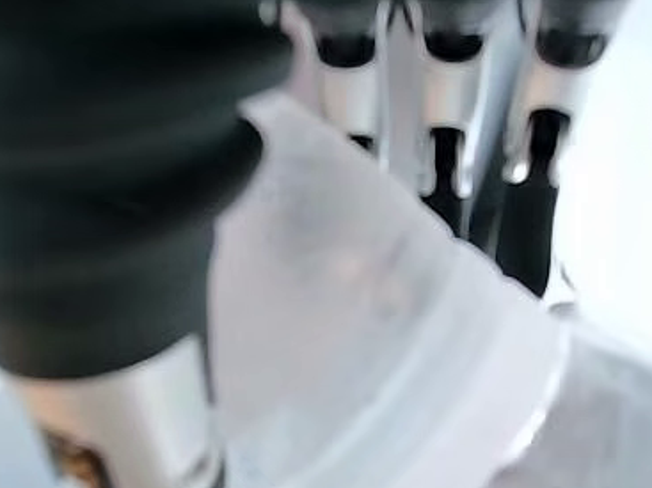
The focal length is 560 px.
Given the point at column 432, row 272 and the point at column 102, row 384, the farther one from the lens is the point at column 432, row 272.
Relative to the point at column 116, row 409, the point at column 405, row 378 is further back by 0.027m.
The segment joining the point at column 169, row 307 and the point at column 116, row 409 has a length of 0.017m.
The distance between the lens and the point at column 189, row 437 is 0.081m.
Relative to the camera, the point at column 169, row 307 sits at a depth of 0.069m.
The point at column 233, row 157 lies at roughly 0.066m from the camera.
